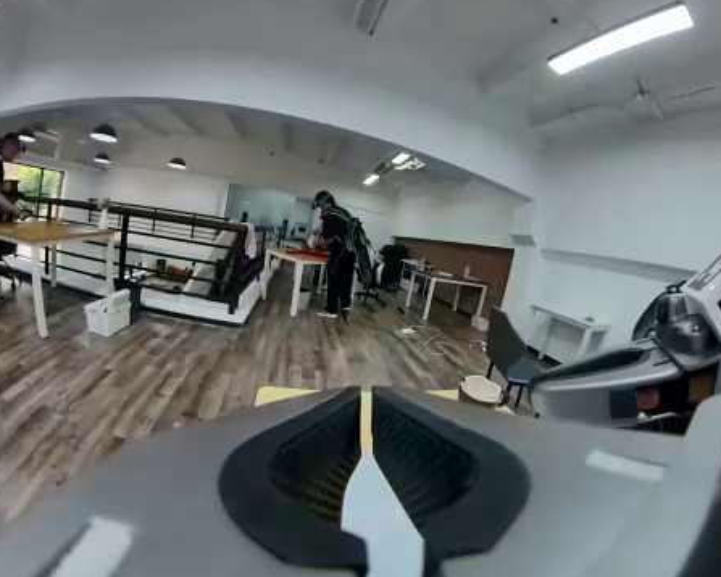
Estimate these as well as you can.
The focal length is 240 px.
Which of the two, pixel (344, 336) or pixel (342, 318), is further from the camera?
pixel (342, 318)
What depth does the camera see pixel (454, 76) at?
7.4 feet
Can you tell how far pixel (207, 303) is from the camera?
8.1 feet
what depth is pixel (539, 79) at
6.0 feet
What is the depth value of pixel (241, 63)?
5.9 feet
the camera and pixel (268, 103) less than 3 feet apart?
no
